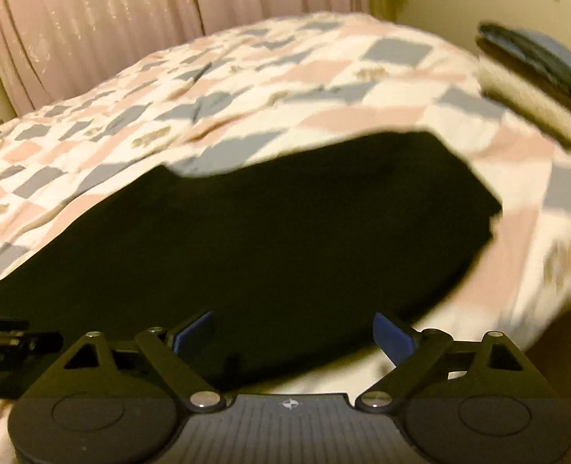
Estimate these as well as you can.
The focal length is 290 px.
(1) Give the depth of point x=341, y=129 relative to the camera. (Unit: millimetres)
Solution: 369
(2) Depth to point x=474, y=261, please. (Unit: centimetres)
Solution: 20.5
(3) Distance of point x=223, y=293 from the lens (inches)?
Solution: 8.2
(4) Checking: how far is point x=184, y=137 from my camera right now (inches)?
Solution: 18.5
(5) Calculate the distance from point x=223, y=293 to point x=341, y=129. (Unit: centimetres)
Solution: 27.4
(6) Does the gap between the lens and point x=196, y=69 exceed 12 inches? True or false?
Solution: true
